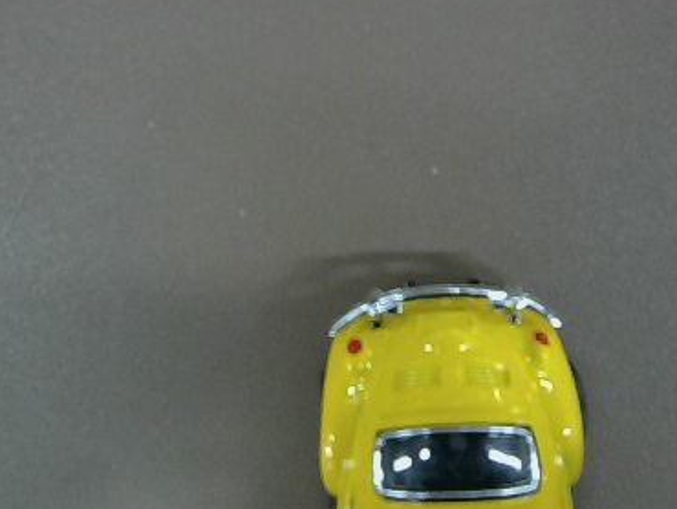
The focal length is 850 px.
closest to cam between the spot at pixel x=445, y=394 and the spot at pixel x=317, y=429? Reply in plain English.
Answer:
The nearer one is the spot at pixel x=445, y=394.
How far away from the viewer does the spot at pixel x=264, y=103 sit (cm)? Round it. Reply in plain English.
Answer:
It's about 16cm away.
how about the spot at pixel x=648, y=242, is it farther than 30cm from the camera
Answer:
no
What's the distance from my viewpoint to the spot at pixel x=542, y=92 (cm)? Round it. Reply in plain English.
Answer:
Close to 15cm.
